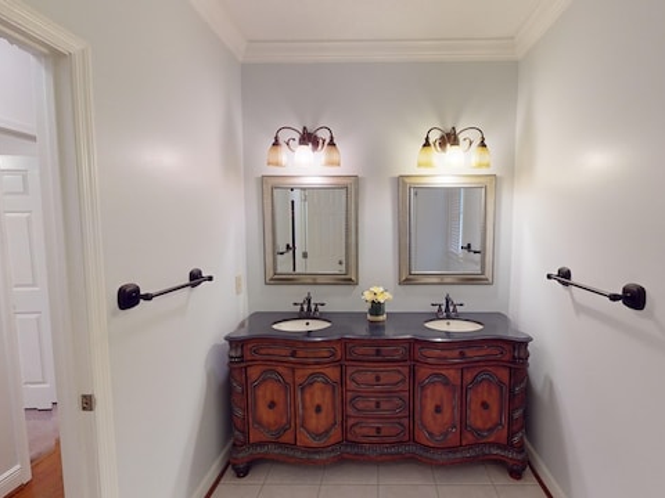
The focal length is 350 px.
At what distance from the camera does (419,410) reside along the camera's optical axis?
6.60 feet

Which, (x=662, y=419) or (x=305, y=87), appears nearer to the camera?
(x=662, y=419)

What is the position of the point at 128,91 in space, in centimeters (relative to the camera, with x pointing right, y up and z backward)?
(-75, 59, -143)

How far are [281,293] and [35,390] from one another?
219 cm

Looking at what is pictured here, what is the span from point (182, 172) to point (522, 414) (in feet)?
7.43

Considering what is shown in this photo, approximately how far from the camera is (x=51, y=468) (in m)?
2.41

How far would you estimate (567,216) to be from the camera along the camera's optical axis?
1660 millimetres

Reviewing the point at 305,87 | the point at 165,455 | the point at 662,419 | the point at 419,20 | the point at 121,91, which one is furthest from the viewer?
the point at 305,87

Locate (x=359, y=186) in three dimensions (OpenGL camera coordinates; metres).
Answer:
(0.20, 0.44, -2.44)

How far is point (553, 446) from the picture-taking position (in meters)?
1.80

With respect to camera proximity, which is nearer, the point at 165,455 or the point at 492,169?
the point at 165,455

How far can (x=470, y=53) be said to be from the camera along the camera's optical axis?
87.9 inches

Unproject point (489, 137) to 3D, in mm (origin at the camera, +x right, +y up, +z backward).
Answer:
(1079, 761, -2297)

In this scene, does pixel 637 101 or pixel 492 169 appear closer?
pixel 637 101

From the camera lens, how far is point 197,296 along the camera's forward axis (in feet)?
6.44

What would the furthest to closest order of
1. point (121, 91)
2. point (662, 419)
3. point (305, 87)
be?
1. point (305, 87)
2. point (121, 91)
3. point (662, 419)

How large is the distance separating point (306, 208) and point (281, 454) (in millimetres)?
1540

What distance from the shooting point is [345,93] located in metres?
2.40

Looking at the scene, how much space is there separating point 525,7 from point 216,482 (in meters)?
3.21

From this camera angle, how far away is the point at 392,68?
2.34 metres

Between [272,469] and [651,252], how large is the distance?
228 centimetres

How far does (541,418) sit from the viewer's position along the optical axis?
1.95m

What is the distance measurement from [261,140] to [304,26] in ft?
2.47
